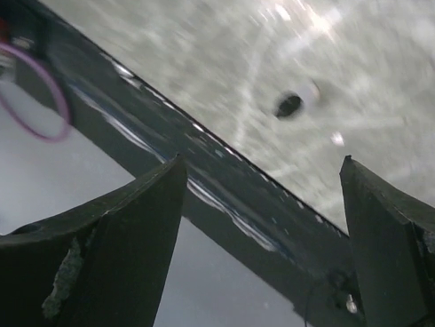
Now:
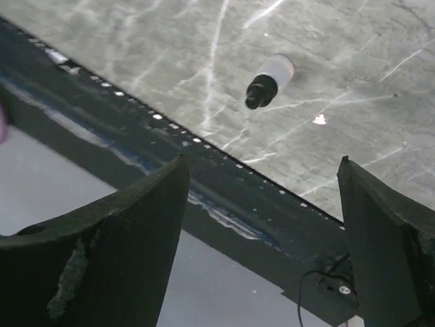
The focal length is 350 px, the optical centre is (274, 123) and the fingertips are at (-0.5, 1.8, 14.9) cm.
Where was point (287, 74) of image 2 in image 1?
[312, 95]
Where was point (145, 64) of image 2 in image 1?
[193, 81]
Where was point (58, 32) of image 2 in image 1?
[126, 50]
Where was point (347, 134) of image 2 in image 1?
[361, 154]
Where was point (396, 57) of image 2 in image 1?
[406, 88]
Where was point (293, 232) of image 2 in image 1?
[307, 245]
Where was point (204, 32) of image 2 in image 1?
[246, 58]
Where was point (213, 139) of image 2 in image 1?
[244, 150]
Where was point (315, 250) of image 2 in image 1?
[327, 264]
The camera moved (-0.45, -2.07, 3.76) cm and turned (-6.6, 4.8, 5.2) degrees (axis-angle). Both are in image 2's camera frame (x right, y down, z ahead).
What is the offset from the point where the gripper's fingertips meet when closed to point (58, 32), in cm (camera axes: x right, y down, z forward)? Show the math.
In image 1: (126, 50)
Lens distortion: small, but the point shifts too little to triangulate reliably
Depth by eye ≈ 28.3 cm
Right of the camera ≈ -17.7 cm
Down from the camera ≈ -7.4 cm
From the fingertips = (right, down, depth) − fingertips = (-17.7, -7.4, 28.3) − (-0.5, 1.8, 14.9) = (-17.2, -9.2, 13.4) cm
If I closed now, would that point be between the fingertips? no
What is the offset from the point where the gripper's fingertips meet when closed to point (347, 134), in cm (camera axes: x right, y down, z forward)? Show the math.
In image 1: (361, 154)
Lens distortion: small
Corrected for the turn = (361, 154) rotated by (6.6, -4.8, -5.2) degrees = (331, 107)
Shift in y = 107 − 134 = -27 px
Pixels from centre = 107 − 123 = -16 px
Depth = (focal length × move down − pixels from centre × move ahead) ÷ shift = (350 × (-2.07) − (-16) × 3.76) ÷ (-27) = (-724.5 − (-60.16)) ÷ (-27) = -664.34 ÷ (-27) = 24.6 cm
Right of the camera = (x − centre x) × depth ÷ focal length = (347 − 274) × 24.6 ÷ 350 = 5.1 cm
Down from the camera = (y − centre y) × depth ÷ focal length = (134 − 123) × 24.6 ÷ 350 = 0.8 cm
From the fingertips = (right, down, depth) − fingertips = (5.1, 0.8, 24.6) − (-0.5, 1.8, 14.9) = (5.6, -1.0, 9.7) cm
If I closed now, would that point be between the fingertips? no
